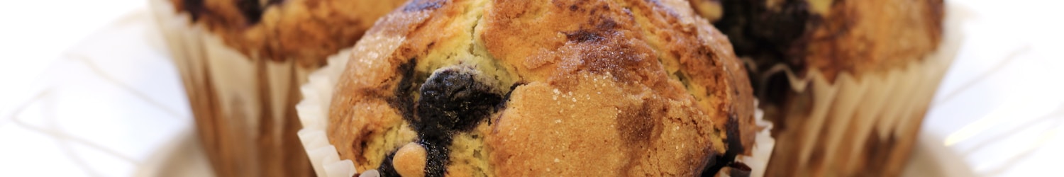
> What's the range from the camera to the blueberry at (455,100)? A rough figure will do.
7 in
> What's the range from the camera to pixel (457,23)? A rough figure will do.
8 in
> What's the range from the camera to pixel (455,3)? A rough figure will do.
8 in
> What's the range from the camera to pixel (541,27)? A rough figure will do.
7 in
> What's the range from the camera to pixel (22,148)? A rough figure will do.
9 in
